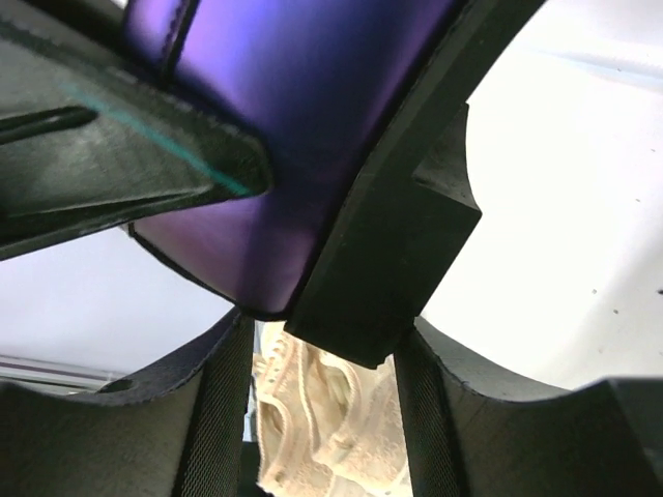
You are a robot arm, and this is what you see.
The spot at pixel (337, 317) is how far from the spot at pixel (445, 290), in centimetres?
21.9

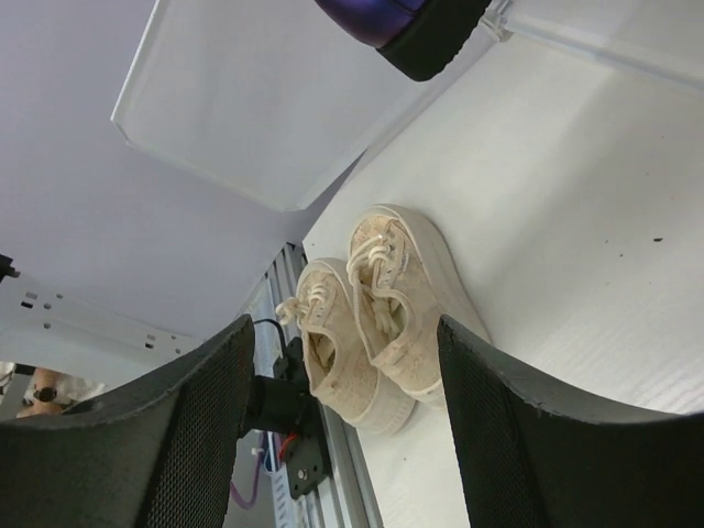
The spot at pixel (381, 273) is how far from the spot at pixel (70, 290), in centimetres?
59.3

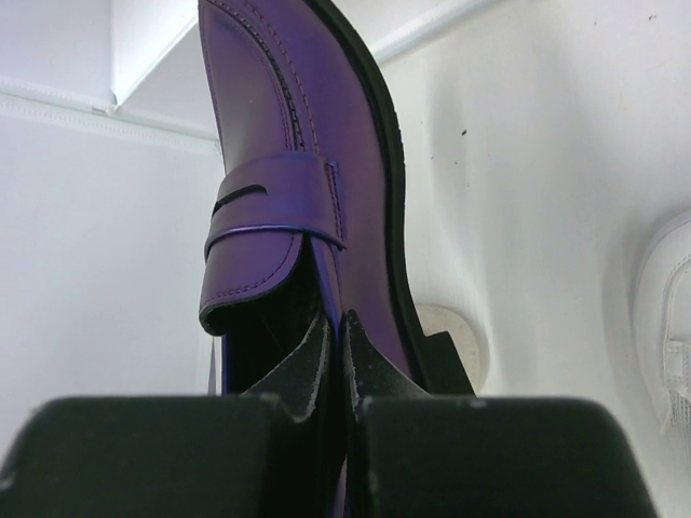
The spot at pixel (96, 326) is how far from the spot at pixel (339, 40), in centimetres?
43.5

